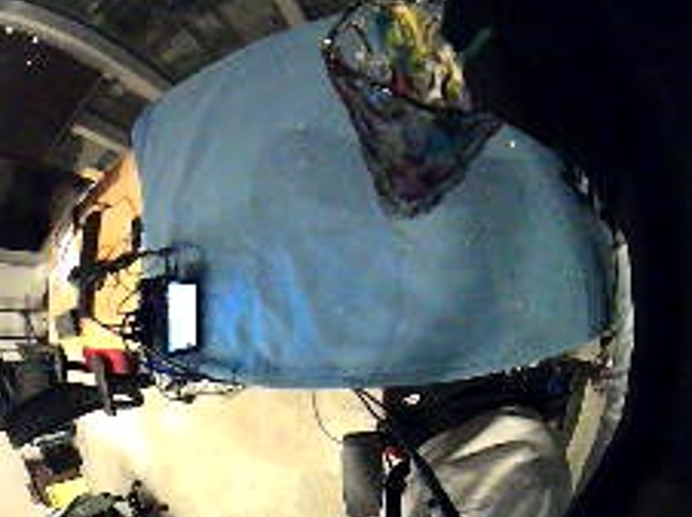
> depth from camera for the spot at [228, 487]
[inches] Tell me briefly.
Close to 38.5 in.
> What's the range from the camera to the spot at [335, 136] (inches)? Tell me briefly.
Maybe 15.3 in.
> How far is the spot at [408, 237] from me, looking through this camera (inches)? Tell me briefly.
The depth is 13.9 in.
